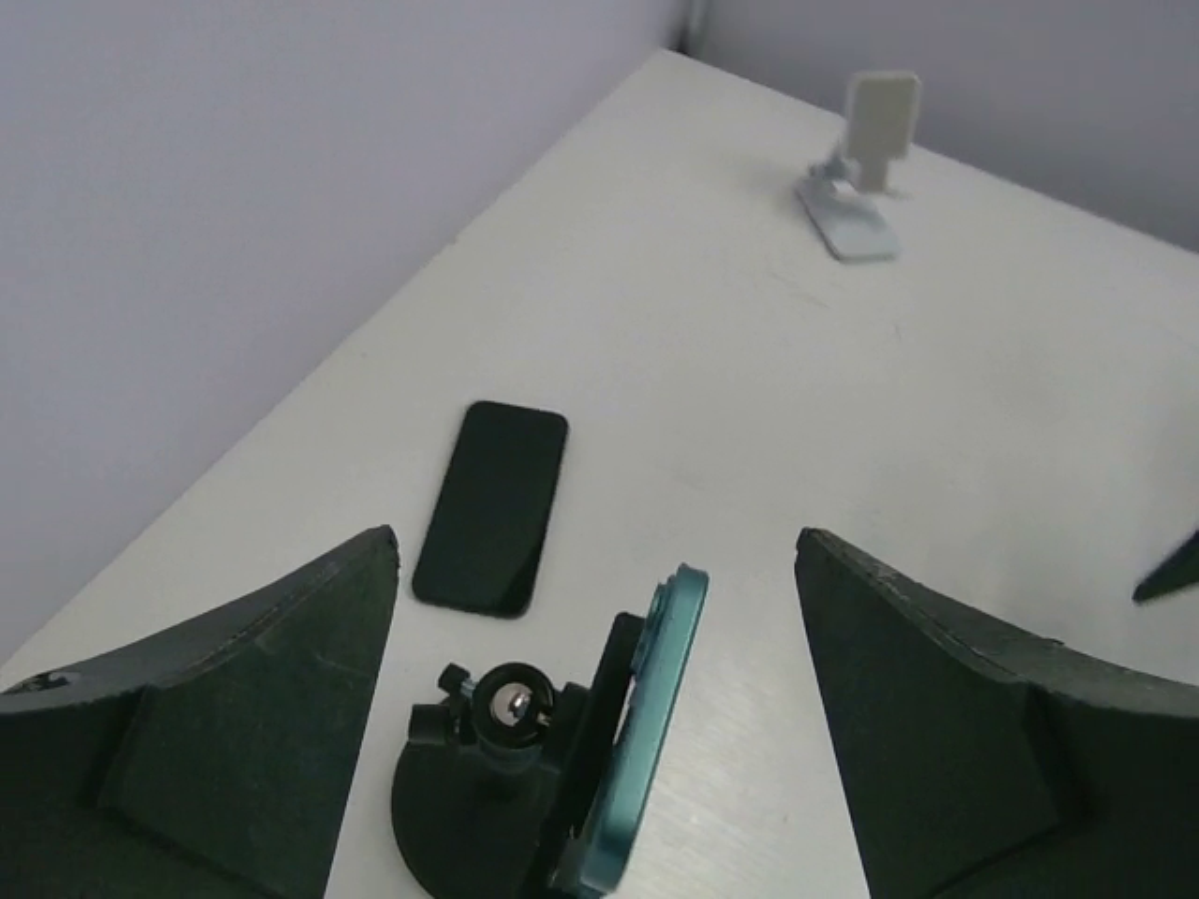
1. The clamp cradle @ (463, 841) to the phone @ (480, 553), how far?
15.6 centimeters.
